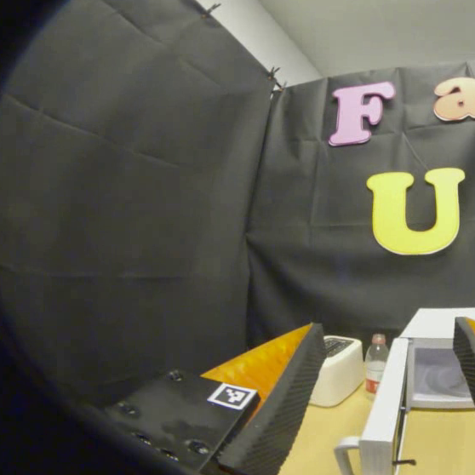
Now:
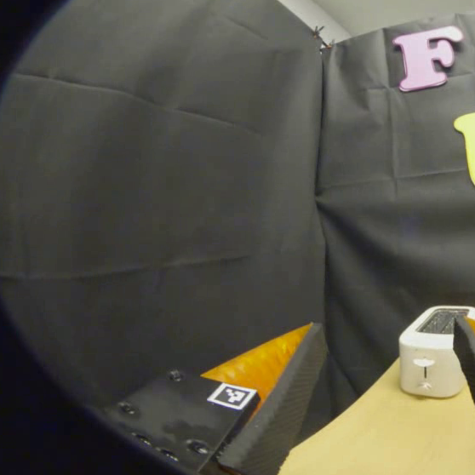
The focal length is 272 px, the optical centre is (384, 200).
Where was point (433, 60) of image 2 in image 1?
[363, 117]
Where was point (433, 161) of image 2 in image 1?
[345, 214]
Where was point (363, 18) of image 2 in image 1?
[329, 53]
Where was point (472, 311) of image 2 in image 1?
[356, 342]
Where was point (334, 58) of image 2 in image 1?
[280, 103]
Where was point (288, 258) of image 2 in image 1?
[216, 284]
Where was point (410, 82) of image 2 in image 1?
[338, 137]
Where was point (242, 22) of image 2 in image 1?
[201, 68]
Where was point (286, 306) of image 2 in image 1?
[213, 323]
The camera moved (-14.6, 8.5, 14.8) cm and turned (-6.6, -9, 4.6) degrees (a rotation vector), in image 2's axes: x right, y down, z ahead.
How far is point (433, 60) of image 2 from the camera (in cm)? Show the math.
Match in image 1: (363, 117)
Lens distortion: too large to triangulate
Depth by eye ≈ 93.3 cm
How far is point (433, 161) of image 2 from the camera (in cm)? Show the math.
Match in image 1: (345, 214)
Lens distortion: too large to triangulate
Depth by eye ≈ 81.8 cm
